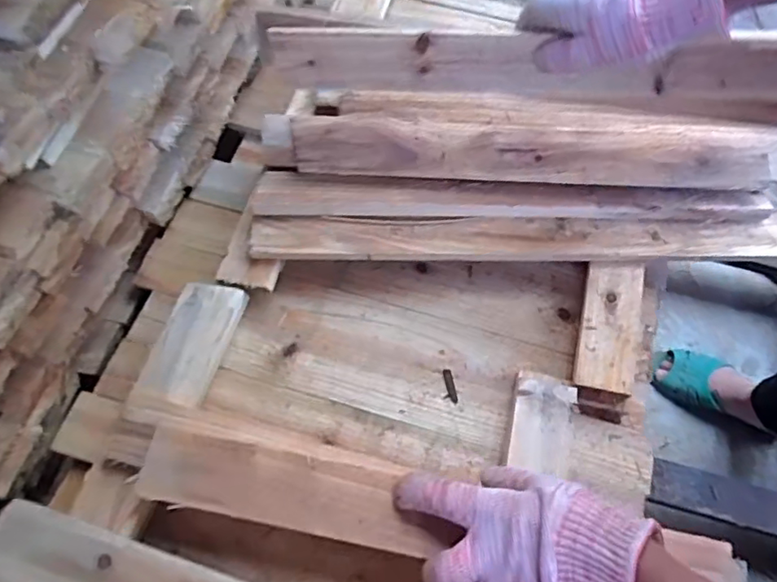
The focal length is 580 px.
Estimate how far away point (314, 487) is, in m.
0.432
